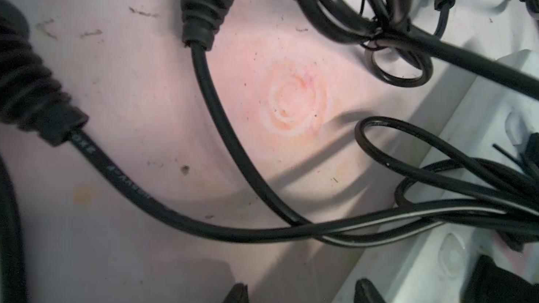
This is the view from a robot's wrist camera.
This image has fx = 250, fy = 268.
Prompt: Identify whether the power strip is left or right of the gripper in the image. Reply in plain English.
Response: Looks like right.

